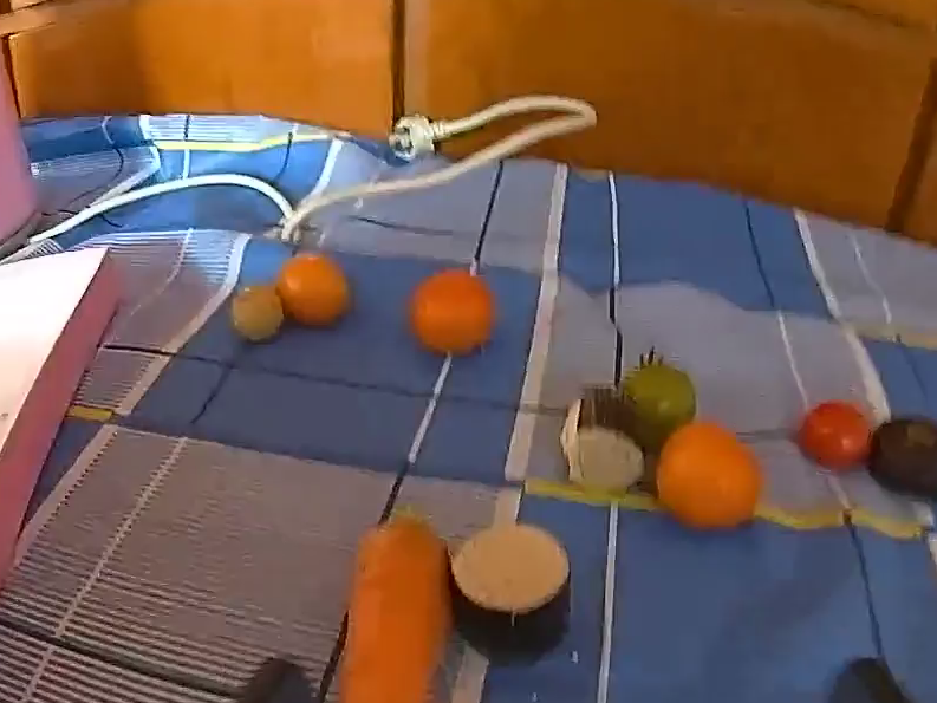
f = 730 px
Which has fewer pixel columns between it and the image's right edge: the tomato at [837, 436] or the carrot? the tomato
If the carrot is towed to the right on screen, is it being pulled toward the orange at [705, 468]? yes
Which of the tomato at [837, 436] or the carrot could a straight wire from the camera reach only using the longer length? the tomato
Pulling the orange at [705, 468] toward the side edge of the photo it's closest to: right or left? right
